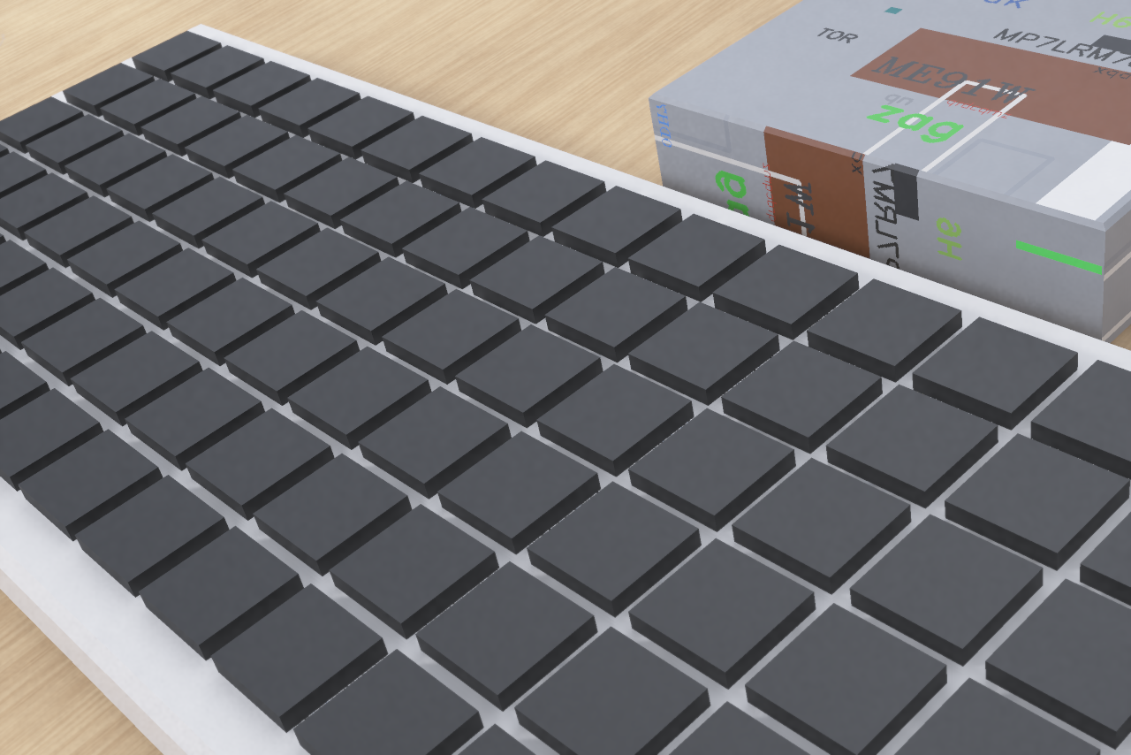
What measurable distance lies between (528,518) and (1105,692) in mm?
76

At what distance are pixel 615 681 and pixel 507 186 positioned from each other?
0.12 m

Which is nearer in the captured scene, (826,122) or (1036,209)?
(1036,209)

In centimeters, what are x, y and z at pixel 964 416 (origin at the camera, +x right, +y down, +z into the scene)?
(5.3, 0.5, 20.1)

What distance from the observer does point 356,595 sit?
0.645ft

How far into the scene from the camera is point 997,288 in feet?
0.79

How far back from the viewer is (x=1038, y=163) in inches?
9.27

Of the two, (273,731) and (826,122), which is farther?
(826,122)

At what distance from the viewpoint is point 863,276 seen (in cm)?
23.7

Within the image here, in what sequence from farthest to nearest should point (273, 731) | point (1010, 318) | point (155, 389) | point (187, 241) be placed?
point (187, 241) → point (155, 389) → point (1010, 318) → point (273, 731)

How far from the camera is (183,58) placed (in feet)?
1.16

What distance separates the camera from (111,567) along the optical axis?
208mm

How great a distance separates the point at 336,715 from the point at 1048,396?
10.4 centimetres

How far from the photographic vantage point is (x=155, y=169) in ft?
1.01

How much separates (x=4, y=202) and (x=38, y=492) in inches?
4.16

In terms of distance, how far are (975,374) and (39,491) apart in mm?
138

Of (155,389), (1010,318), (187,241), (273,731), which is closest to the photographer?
(273,731)

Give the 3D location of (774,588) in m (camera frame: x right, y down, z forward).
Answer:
(0.025, 0.026, 0.182)

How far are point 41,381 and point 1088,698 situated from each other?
0.17 meters

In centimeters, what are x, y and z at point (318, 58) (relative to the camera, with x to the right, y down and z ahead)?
(-6.3, -8.1, 38.3)

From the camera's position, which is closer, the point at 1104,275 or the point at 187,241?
the point at 1104,275

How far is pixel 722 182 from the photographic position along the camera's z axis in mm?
278

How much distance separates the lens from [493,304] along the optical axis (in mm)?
250
